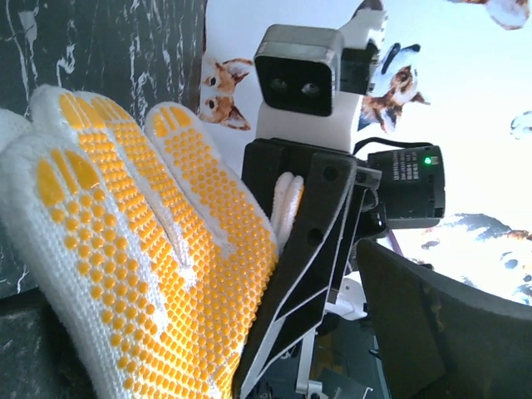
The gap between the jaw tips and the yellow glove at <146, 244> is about 5.7 cm.
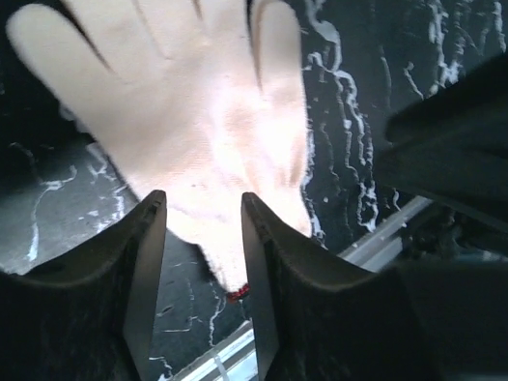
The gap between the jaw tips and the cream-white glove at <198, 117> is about 6.6 cm.
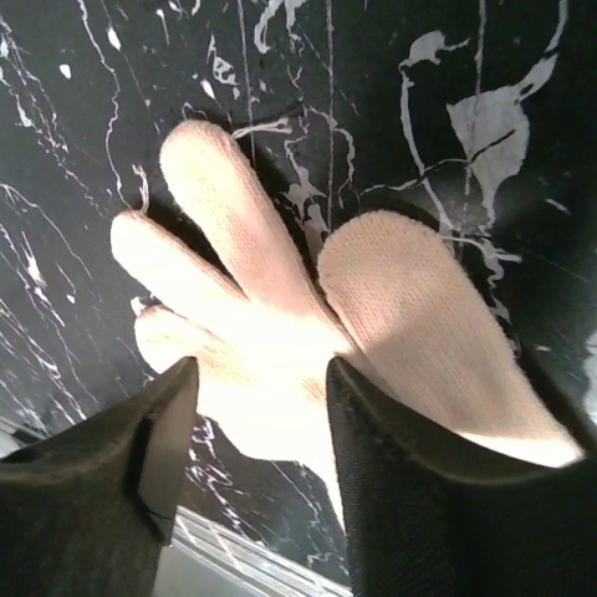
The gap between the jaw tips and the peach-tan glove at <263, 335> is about 1.1 cm.
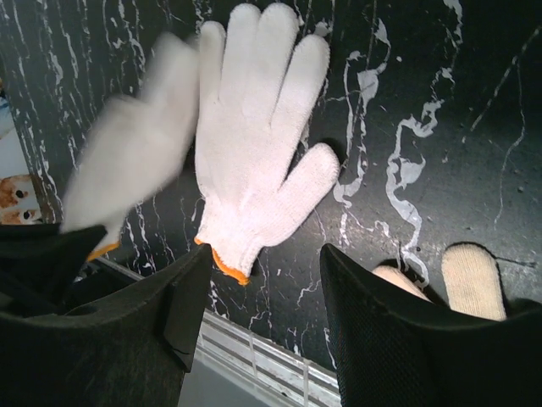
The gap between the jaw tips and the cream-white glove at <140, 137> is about 18.8 cm.
